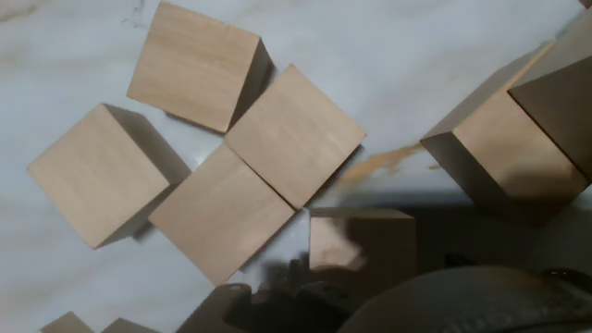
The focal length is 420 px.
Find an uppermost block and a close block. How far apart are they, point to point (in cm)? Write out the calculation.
Uppermost block: at (204, 63), depth ~ 19.6 cm
Close block: at (109, 170), depth ~ 19.7 cm
Offset across the image ~ 6.7 cm
Depth offset = 19.7 - 19.6 = 0.1 cm
Straight-line distance = sqrt(offset across the image**2 + depth offset**2) = sqrt(6.7**2 + 0.1**2) = 6.7 cm
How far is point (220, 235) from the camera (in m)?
0.196
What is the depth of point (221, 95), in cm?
19.7
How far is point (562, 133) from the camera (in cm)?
17.1
